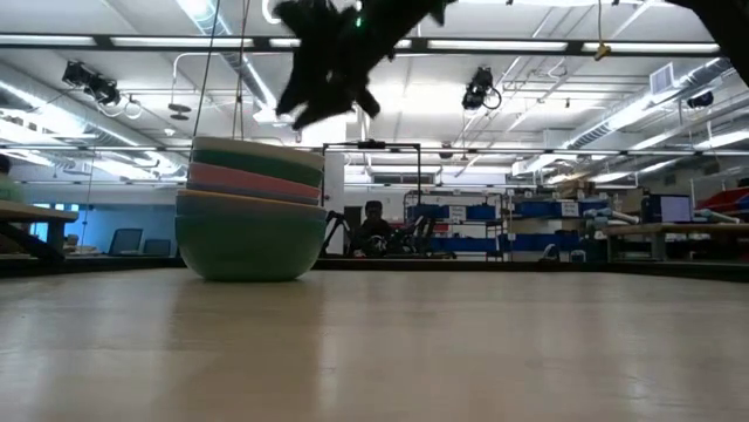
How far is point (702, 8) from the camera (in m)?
0.400
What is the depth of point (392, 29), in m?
0.412
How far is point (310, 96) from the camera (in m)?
0.420
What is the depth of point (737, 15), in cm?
37.4
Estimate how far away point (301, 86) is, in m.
0.421
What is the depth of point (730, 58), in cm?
40.0
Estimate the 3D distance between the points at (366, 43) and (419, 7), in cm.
6.8
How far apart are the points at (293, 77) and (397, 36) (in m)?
0.124
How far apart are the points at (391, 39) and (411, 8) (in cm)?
3.6
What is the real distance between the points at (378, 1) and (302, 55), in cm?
9.9
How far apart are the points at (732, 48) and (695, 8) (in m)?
0.056
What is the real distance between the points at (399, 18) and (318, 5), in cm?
9.3
